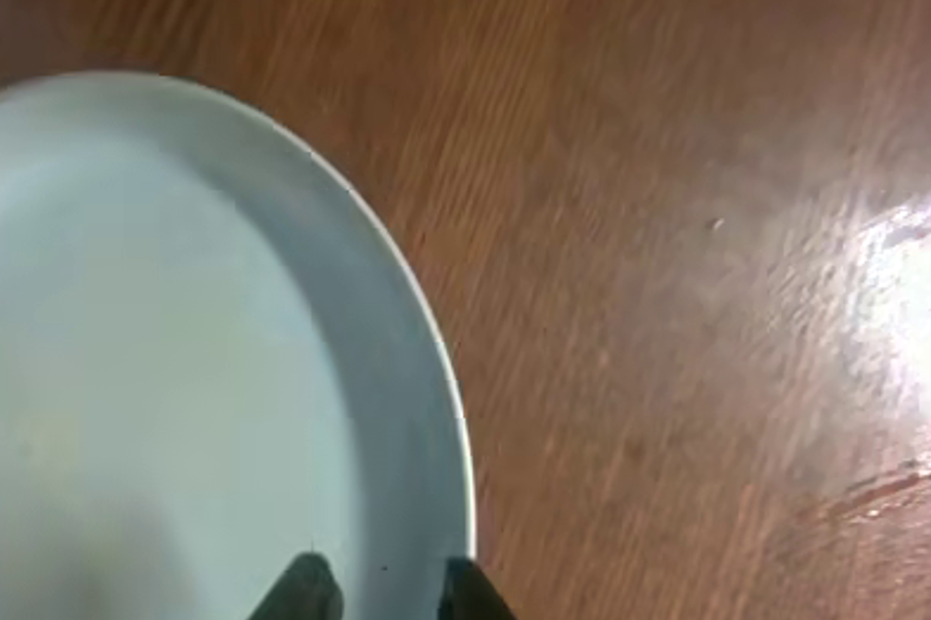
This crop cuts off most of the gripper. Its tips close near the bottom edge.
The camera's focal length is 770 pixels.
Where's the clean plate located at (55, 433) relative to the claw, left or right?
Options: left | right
left
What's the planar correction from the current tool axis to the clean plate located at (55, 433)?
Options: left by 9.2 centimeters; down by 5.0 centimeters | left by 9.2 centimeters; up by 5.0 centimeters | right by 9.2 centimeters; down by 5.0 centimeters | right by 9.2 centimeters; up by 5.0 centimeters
left by 9.2 centimeters; down by 5.0 centimeters
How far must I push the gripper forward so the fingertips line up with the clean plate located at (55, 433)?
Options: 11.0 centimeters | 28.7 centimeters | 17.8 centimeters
11.0 centimeters
